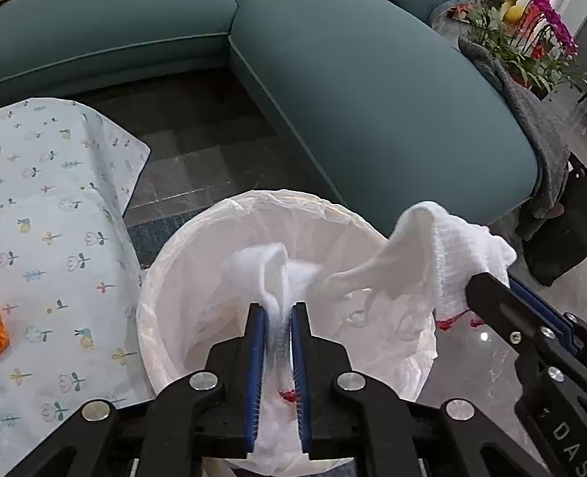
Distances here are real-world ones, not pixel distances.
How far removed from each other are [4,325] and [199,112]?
3.191 feet

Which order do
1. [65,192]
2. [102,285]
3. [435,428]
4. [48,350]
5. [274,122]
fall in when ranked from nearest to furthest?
[435,428] < [48,350] < [102,285] < [65,192] < [274,122]

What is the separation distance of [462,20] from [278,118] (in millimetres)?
1547

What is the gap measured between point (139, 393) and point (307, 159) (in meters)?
0.518

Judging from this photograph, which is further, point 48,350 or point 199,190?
point 199,190

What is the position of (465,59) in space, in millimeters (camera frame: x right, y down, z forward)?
(517, -518, 858)

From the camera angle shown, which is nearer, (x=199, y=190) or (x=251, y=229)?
(x=251, y=229)

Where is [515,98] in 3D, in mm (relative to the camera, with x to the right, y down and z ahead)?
(600, -362, 754)

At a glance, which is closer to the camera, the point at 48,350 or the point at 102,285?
the point at 48,350

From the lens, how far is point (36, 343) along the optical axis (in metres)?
0.224

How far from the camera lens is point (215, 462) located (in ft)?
0.887

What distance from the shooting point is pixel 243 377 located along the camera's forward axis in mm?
83

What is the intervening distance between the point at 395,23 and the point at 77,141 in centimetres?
92.3

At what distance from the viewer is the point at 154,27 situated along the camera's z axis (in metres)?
0.703

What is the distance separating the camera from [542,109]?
783 millimetres

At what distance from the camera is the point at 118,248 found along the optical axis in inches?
12.06

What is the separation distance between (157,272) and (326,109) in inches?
18.15

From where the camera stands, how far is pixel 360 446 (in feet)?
0.212

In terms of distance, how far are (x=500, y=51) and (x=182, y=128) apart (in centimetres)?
155.1

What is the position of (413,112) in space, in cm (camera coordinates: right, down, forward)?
(22.9, -23.5, 61.3)

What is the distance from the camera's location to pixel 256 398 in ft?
0.255

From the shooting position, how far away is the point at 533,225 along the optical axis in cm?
96.6

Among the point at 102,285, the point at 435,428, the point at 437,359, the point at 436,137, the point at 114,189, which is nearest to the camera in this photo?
the point at 435,428
